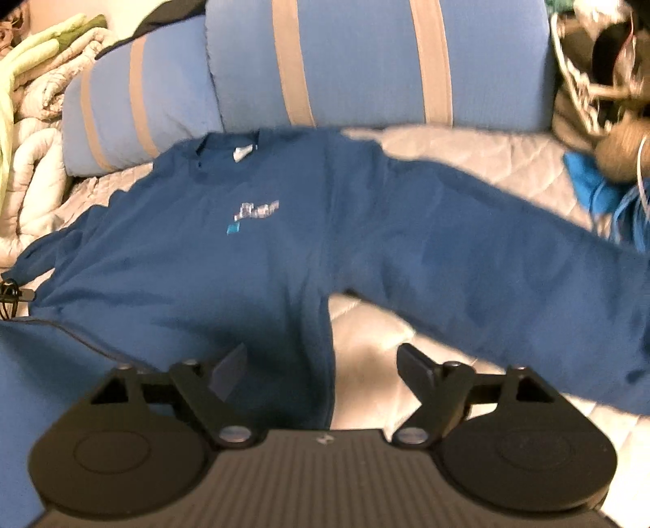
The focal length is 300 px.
Input: How far is the dark blue sweatshirt at (243,264) from where the picture was taken? Answer in a sentence.
Output: That's 11.0 inches.
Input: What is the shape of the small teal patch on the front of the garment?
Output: The patch is roughly square.
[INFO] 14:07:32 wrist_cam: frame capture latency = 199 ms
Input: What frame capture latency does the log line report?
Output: 199 ms
Input: From the camera's viewpoint, is the white neck label at (243,154) closer in than the small chest logo at (256,211)? Reply YES or NO.
Output: NO
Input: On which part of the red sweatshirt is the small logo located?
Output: The logo is on the chest, but the sweatshirt is blue rather than red.
Input: Checking: how far is the spot at pixel (189,290) from my camera right now? Tell me briefly.
Output: Roughly 10.8 inches.
Input: I'm trying to tell which is farther from the camera, the spot at pixel (159,234) or the spot at pixel (440,213). Answer in a sentence.
Output: I'd go with the spot at pixel (159,234).
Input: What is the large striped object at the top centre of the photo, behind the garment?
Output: It is a bolster cushion.
